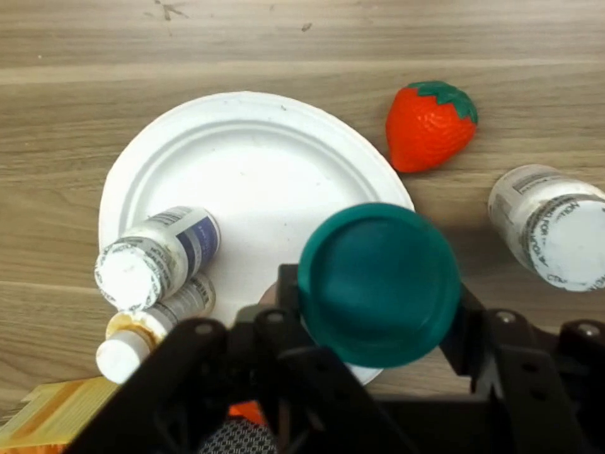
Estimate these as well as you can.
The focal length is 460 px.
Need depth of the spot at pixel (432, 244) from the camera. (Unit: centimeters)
15

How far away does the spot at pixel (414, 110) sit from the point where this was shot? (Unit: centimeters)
24

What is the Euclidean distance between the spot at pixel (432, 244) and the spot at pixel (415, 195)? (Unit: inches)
6

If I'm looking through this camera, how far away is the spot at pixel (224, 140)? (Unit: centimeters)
29

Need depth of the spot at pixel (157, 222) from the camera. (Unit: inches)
10

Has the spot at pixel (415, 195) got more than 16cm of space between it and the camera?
Yes

